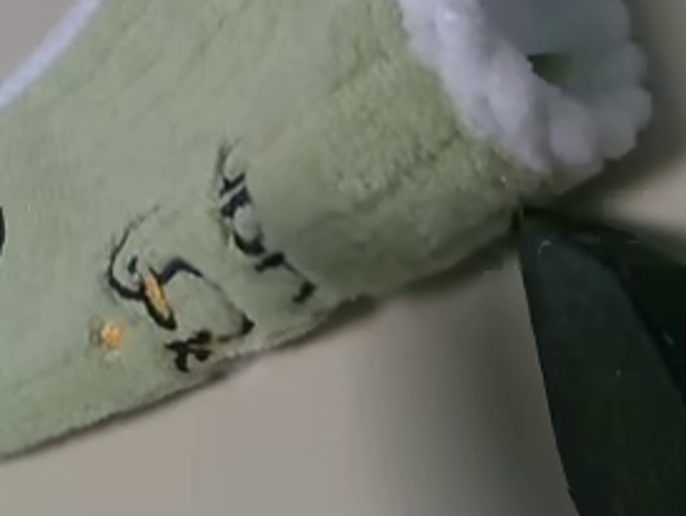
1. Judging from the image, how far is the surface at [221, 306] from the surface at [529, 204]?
~5.6 centimetres
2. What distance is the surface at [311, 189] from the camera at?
~14.9 centimetres
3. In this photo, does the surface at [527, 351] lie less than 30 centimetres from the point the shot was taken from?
yes
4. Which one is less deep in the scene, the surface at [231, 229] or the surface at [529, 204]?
the surface at [529, 204]
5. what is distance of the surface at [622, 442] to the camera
~10.3 centimetres
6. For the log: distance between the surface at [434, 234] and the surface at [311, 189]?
~1.9 centimetres
